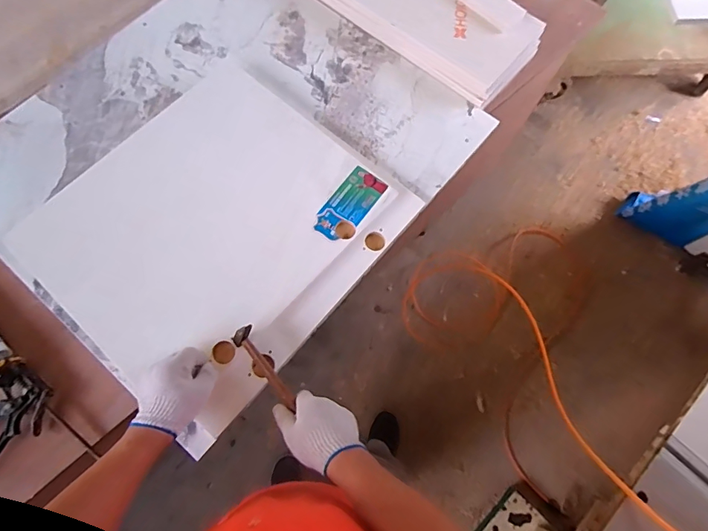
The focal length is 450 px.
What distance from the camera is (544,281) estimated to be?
5.713 feet

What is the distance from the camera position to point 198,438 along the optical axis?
0.687 metres

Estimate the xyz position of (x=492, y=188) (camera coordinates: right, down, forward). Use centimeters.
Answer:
(54.9, -30.5, 179.4)

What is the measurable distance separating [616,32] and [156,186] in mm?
1912

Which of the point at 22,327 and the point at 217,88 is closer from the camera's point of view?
the point at 22,327

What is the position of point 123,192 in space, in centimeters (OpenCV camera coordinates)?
(-44.7, -14.2, 84.7)

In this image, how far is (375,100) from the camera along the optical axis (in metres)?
0.940

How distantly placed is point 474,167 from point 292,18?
86.4 centimetres

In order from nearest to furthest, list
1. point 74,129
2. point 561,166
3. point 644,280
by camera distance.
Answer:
point 74,129 → point 644,280 → point 561,166

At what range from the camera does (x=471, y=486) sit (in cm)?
150.1

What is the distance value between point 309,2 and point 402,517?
1.039 meters

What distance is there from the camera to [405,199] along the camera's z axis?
832mm

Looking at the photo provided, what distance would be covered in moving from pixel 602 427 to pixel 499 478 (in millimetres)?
386

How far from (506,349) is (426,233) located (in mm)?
511

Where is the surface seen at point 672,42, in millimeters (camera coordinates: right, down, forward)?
(1303, -912, 1883)

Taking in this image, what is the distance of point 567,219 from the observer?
1854 millimetres

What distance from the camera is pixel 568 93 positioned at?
2.069 metres

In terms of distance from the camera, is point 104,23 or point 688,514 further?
point 104,23

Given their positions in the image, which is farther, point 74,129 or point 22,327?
point 74,129

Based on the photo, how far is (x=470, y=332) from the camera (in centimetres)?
166.5

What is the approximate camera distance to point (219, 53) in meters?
0.966

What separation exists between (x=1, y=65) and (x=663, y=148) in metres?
2.599

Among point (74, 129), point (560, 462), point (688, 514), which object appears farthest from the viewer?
point (560, 462)
